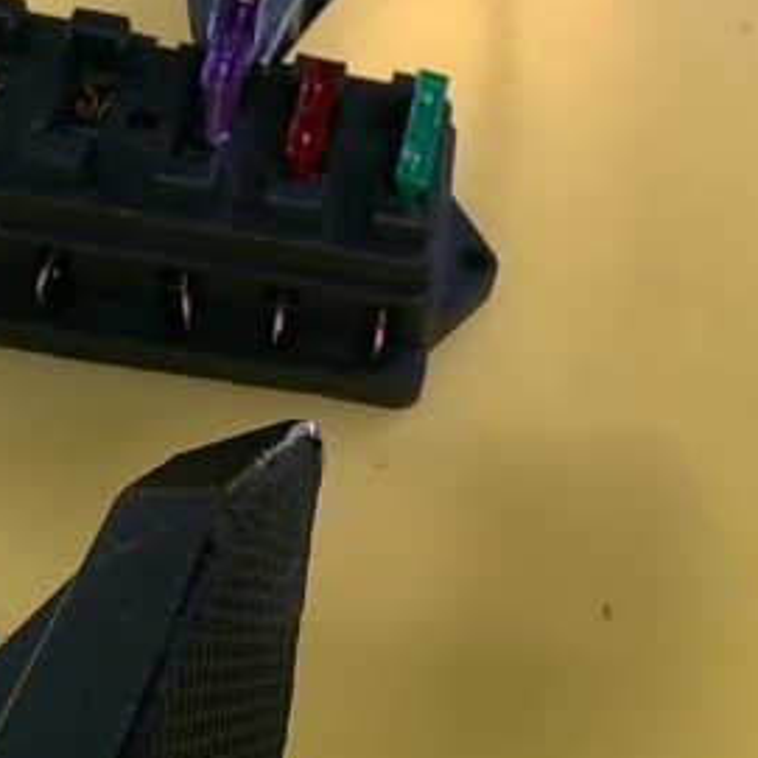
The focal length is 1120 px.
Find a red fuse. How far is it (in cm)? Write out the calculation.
Location: (314, 118)
Edges: (299, 180), (325, 62)
Size in the image = √((325 - 299)² + (180 - 62)²) = 121 px
Real size ≈ 1.8 cm
Distance = focal length × real size / size in the image = 1120 × 1.8 / 121 = 16.7 cm
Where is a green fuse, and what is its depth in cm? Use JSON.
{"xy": [420, 135], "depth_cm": 15.8}
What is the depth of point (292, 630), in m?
0.09
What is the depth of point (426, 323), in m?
0.17
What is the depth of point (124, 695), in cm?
6.1
